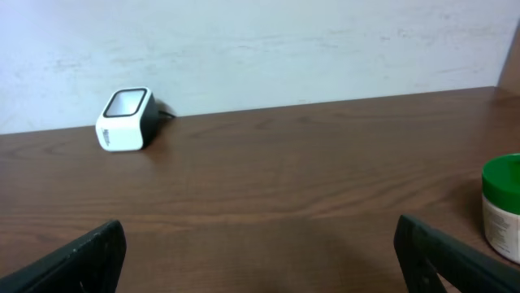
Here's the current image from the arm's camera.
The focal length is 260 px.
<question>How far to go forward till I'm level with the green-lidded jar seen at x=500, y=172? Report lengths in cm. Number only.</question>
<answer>14.0</answer>
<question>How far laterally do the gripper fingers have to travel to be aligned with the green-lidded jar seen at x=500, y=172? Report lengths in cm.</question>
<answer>right by 22.5</answer>
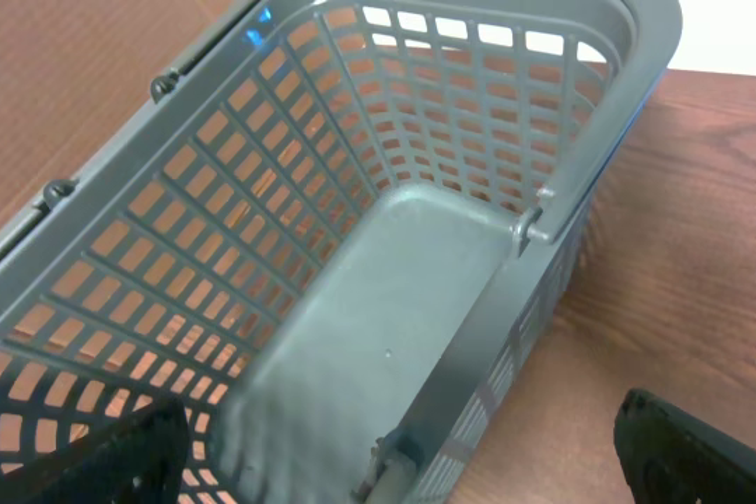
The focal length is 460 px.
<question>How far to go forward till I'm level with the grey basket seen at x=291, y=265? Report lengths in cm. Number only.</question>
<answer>34.0</answer>
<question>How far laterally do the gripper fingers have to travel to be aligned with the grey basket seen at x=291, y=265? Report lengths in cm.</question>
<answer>left by 11.0</answer>
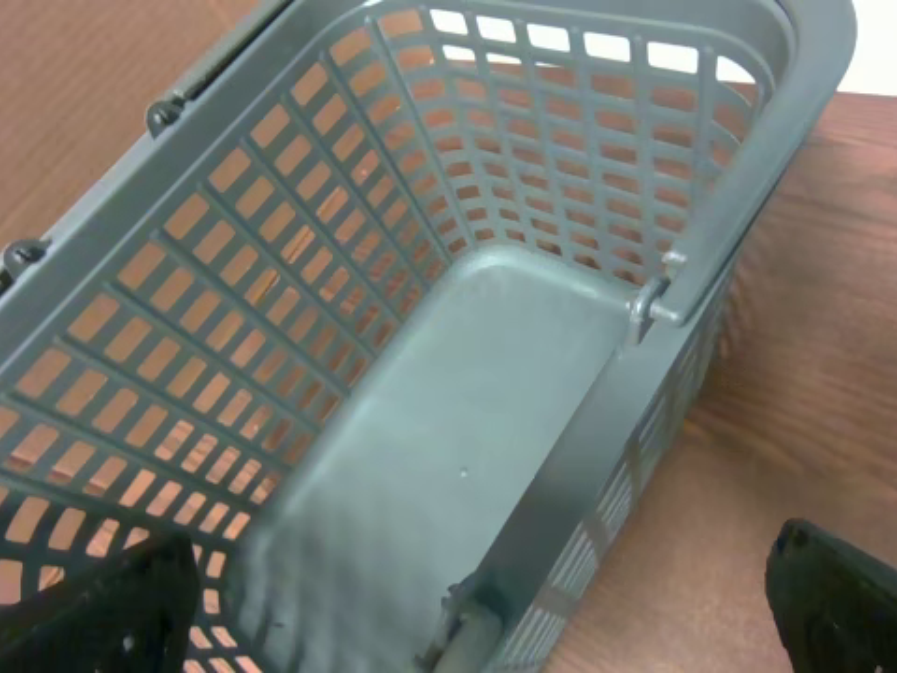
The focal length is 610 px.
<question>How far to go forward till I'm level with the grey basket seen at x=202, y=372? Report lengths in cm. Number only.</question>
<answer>26.0</answer>
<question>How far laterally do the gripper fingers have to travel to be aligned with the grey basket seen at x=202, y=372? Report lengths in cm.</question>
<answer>left by 17.4</answer>
